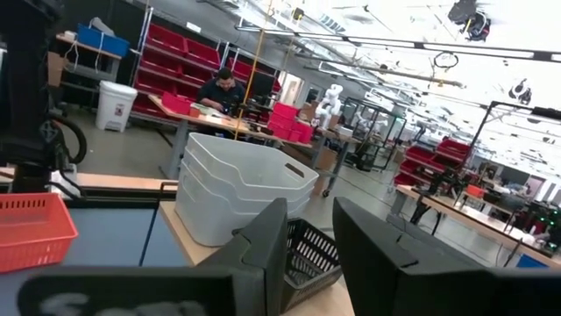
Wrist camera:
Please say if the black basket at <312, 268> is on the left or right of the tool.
right
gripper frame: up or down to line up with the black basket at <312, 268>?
down
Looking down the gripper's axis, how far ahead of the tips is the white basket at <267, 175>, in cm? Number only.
40.3
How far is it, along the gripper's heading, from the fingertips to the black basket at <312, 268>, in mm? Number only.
246
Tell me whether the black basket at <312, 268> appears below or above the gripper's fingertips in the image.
below
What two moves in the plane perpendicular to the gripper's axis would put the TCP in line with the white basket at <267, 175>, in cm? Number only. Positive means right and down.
[-3.8, 16.6]
